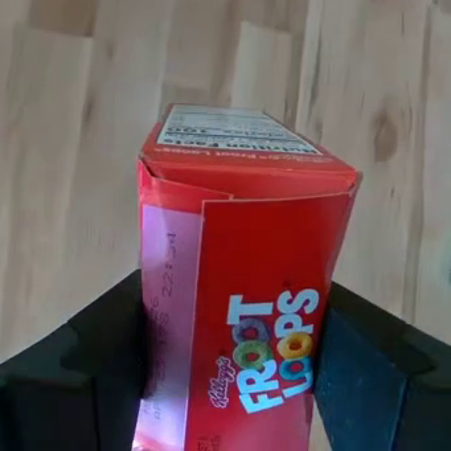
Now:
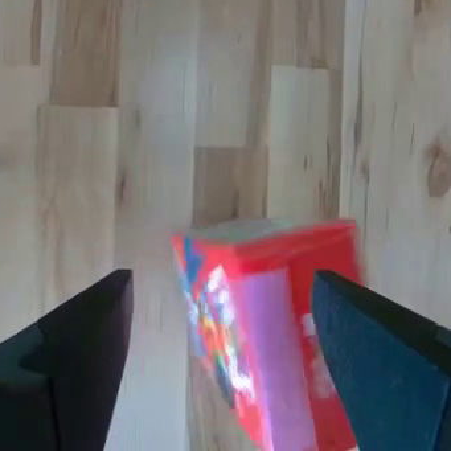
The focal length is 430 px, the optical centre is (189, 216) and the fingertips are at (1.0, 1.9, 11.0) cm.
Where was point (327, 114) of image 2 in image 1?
[287, 73]
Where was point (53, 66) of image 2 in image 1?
out of view
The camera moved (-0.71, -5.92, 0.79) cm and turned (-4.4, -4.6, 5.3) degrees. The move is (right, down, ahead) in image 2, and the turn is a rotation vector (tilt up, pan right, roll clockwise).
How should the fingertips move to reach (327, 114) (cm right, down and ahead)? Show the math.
Match in image 1: (287, 73)
Lens distortion: small
With the camera's turn undone = (287, 73) rotated by (4.4, 4.6, -5.3) degrees = (312, 21)
Shift in y = 21 - 114 = -93 px
Pixels from centre = 21 - 216 = -195 px
Depth = (focal length * move down - pixels from centre * move ahead) / shift = (430 * (-5.92) - (-195) * 0.79) / (-93) = (-2545.6 - (-154.05)) / (-93) = -2391.55 / (-93) = 25.7 cm
Right of the camera = (x - centre x) * depth / focal length = (327 - 189) * 25.7 / 430 = 8.2 cm
Down from the camera = (y - centre y) * depth / focal length = (114 - 216) * 25.7 / 430 = -6.1 cm
From the fingertips = (right, down, depth) - fingertips = (8.2, -6.1, 25.7) - (1.0, 1.9, 11.0) = (7.2, -8.0, 14.7) cm
Is that point where the fingertips would close? no
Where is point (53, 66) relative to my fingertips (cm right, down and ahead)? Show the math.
Match in image 1: out of view, so can't triangulate
Depth by eye: about 23.9 cm
Right of the camera = (x - centre x) * depth / focal length = (53 - 189) * 23.9 / 430 = -7.6 cm
Down from the camera = (y - centre y) * depth / focal length = (66 - 216) * 23.9 / 430 = -8.3 cm
From the fingertips = (right, down, depth) - fingertips = (-7.6, -8.3, 23.9) - (1.0, 1.9, 11.0) = (-8.6, -10.2, 12.9) cm
Is that point where the fingertips would close? no
